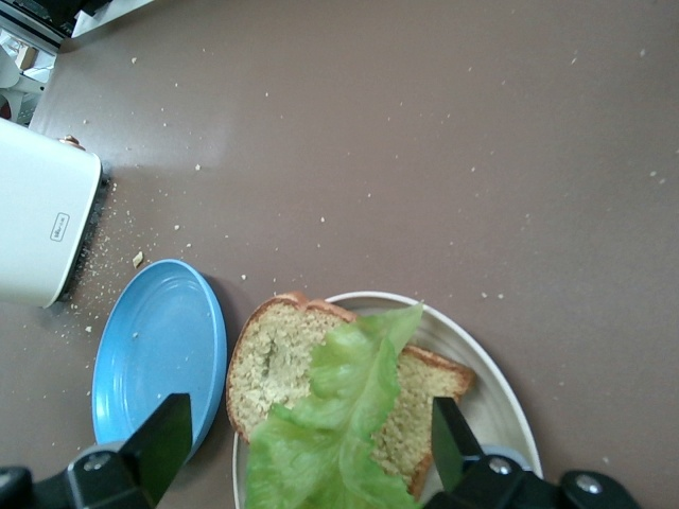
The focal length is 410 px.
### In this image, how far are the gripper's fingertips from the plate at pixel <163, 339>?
29.4 centimetres

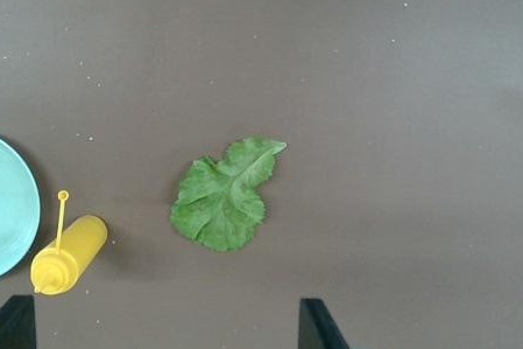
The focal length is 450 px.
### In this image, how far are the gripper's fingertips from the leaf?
41.1 centimetres

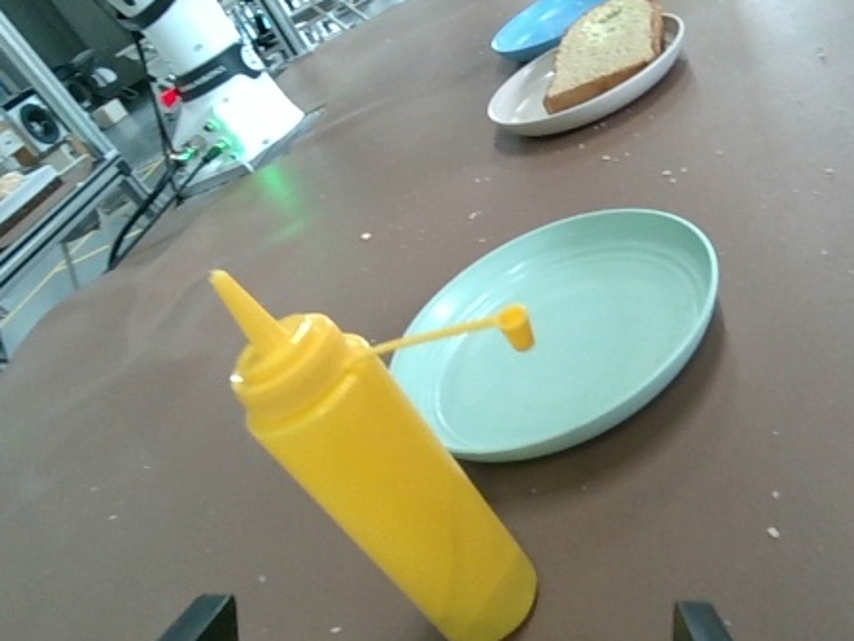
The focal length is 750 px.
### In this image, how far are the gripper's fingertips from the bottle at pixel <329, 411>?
8.7 centimetres

